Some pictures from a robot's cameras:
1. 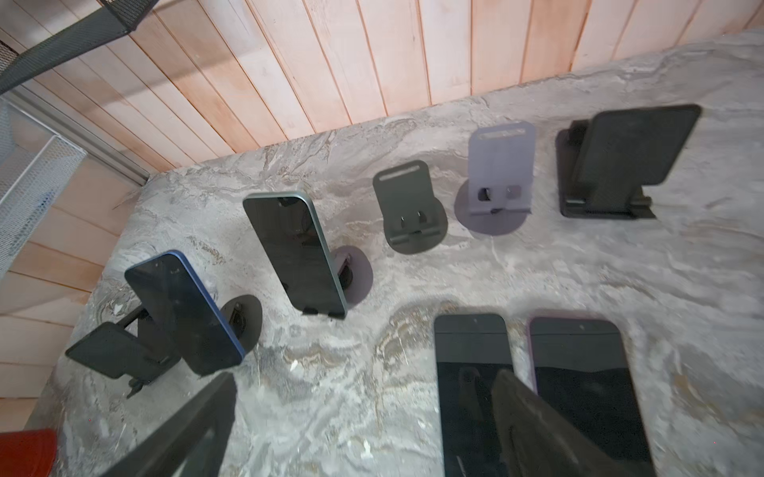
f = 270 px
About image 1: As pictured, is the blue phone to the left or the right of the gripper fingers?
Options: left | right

left

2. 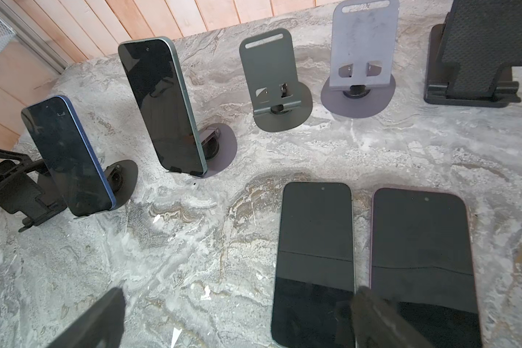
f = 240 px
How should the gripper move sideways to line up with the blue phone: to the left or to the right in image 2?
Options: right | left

left

